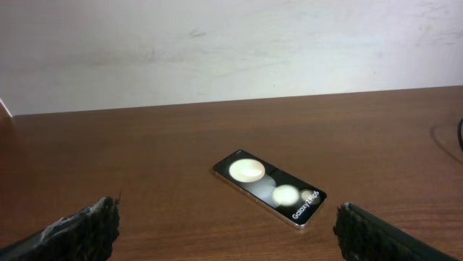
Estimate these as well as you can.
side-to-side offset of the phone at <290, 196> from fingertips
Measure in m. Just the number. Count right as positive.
0.080
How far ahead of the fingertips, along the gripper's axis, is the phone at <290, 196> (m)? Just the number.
0.176
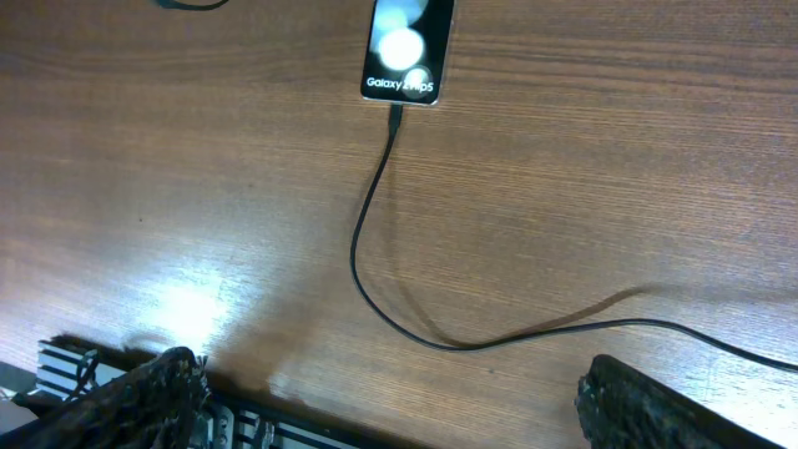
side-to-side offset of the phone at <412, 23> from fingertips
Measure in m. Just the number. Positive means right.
0.012
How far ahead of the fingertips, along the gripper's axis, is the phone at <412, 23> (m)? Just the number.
0.304
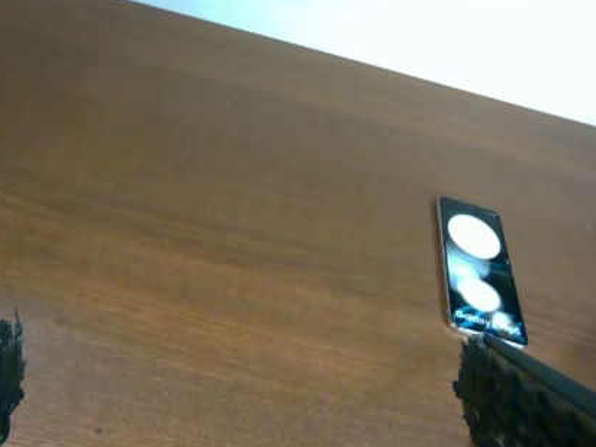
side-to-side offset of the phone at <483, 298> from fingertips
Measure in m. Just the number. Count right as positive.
0.216
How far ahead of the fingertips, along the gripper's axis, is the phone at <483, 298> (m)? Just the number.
0.276
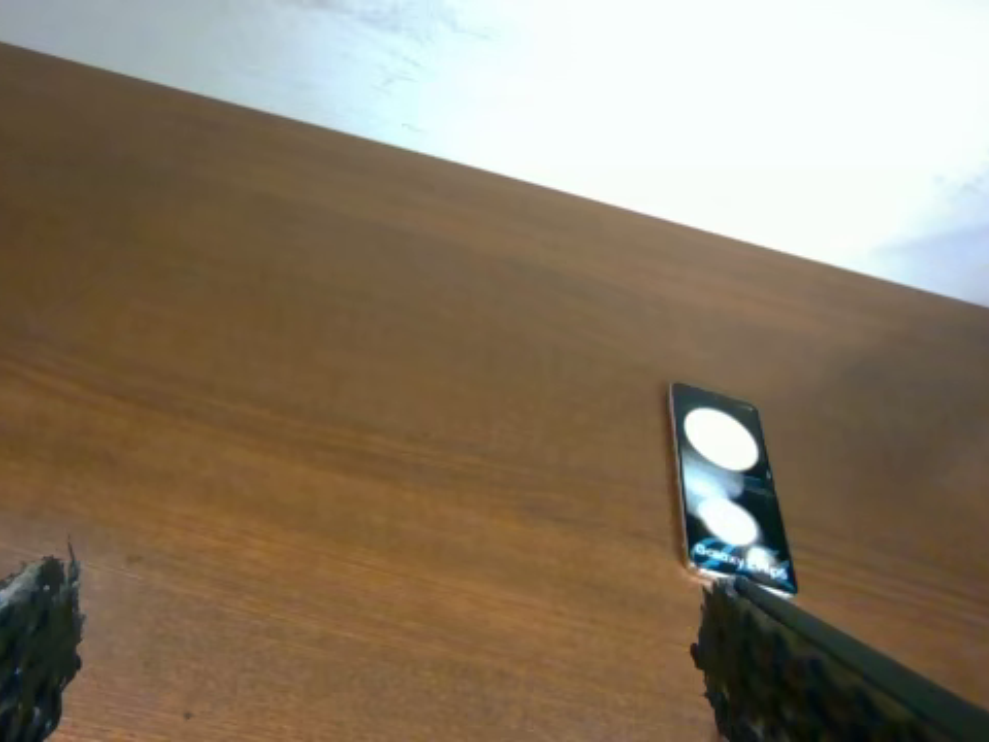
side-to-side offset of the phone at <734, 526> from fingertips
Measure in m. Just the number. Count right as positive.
0.217
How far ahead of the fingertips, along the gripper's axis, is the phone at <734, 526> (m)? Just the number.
0.276
